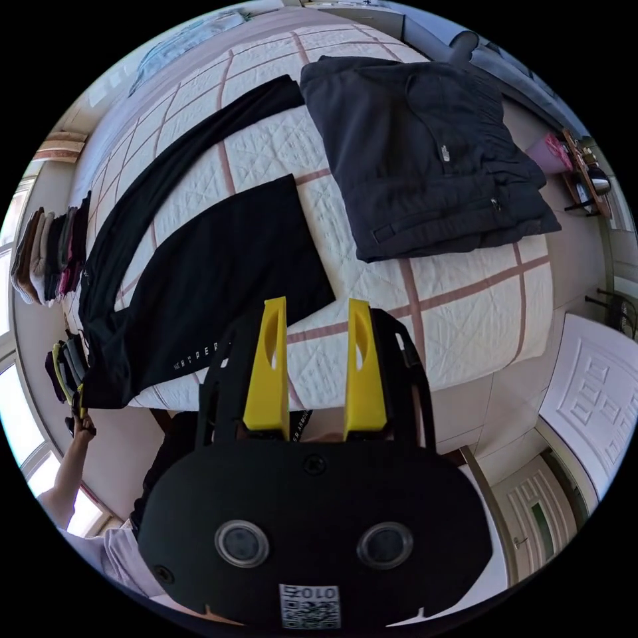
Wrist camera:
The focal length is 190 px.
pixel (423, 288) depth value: 20.7 centimeters
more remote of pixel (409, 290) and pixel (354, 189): pixel (409, 290)
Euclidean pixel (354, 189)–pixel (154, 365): 41.8 centimeters
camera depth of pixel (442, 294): 20.7 centimeters
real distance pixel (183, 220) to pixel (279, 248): 17.6 centimeters
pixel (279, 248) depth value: 20.8 centimeters
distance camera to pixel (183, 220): 21.5 centimeters
